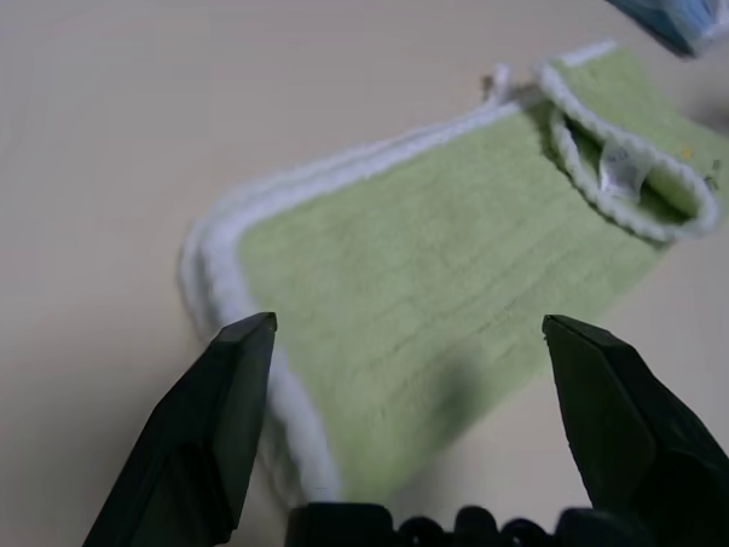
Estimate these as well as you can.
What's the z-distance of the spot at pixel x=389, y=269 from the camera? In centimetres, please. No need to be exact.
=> 18
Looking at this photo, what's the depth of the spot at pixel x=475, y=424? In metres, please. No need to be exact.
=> 0.17
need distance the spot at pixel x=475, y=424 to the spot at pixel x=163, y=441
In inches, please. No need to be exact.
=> 5
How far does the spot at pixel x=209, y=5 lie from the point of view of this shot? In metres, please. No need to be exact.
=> 0.24
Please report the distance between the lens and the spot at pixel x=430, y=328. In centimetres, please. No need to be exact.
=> 18
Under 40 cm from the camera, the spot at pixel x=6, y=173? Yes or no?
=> Yes
